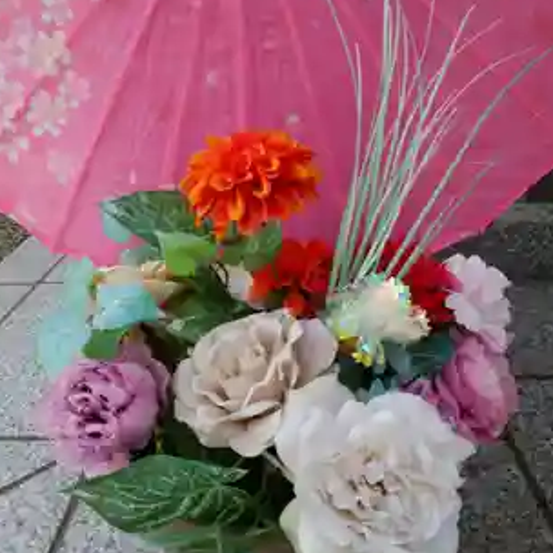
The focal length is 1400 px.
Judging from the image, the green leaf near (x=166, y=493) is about 9.7 cm long.
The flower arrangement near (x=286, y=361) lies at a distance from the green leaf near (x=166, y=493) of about 10.3 cm.
